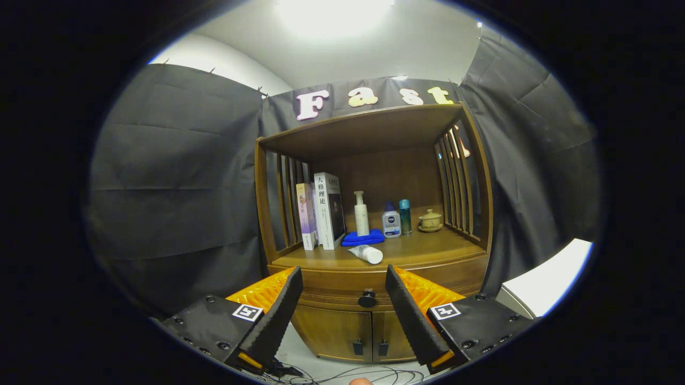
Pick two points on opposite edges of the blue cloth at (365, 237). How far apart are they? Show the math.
Actual size ≈ 12.7 cm
Edge pixels: (343, 240), (383, 235)
Size in the image = sqrt((383 - 343)^2 + (240 - 235)^2) = 40 px
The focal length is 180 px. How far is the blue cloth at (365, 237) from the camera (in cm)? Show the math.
Distance from the camera = focal length * actual size / size in the image = 180 * 12.7 / 40 = 57.1 cm
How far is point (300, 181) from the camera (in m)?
0.64
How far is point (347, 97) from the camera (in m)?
1.20
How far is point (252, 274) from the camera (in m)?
0.81
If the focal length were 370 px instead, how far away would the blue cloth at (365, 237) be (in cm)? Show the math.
Distance from the camera = focal length * actual size / size in the image = 370 * 12.7 / 40 = 117.5 cm
